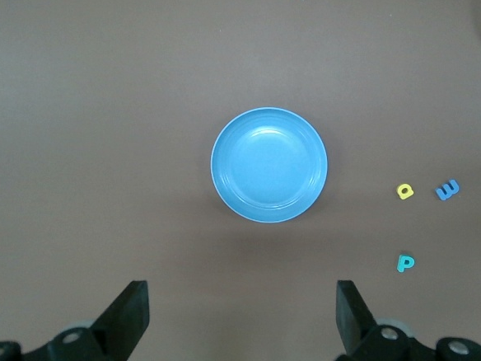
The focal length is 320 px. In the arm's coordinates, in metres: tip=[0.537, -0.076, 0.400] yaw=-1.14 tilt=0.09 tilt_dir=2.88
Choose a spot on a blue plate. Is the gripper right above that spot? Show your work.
Blue plate: pixel (269, 165)
Spot straight below the gripper: (270, 167)
Offset right in the image ≈ -0.001 m
Offset up in the image ≈ 0.003 m
Image right, in the arm's axes = (cos(yaw), sin(yaw)) = (cos(-1.14), sin(-1.14)) = (0.418, -0.909)
Image up, in the arm's axes = (-sin(yaw), cos(yaw)) = (0.909, 0.418)
Move = offset right · image right + offset up · image up = -0.001 · (0.418, -0.909) + 0.003 · (0.909, 0.418) = (0.002, 0.002) m
Target = tip + move = (0.537, -0.076) + (0.002, 0.002) = (0.539, -0.074) m
Length of the move = √(0.002² + 0.002²) = 0.003 m
Lined up (within 0.02 m)? 0.003 < 0.02, so yes
